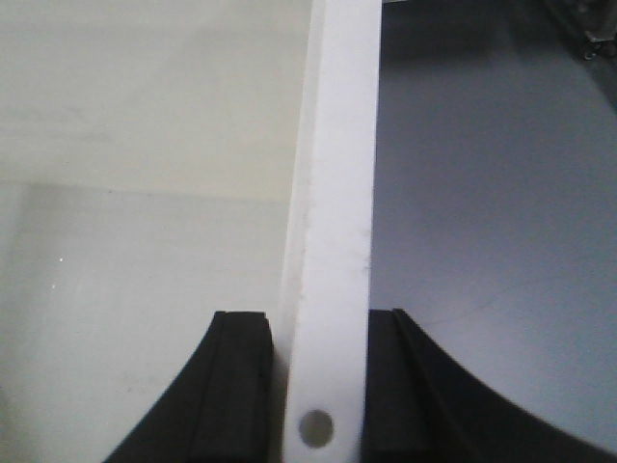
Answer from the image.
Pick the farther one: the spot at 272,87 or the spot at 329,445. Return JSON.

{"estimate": "spot at 272,87"}

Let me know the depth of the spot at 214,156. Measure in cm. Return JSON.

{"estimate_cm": 29.7}

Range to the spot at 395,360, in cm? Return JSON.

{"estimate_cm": 9.2}

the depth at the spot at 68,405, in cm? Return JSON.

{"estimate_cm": 29.4}

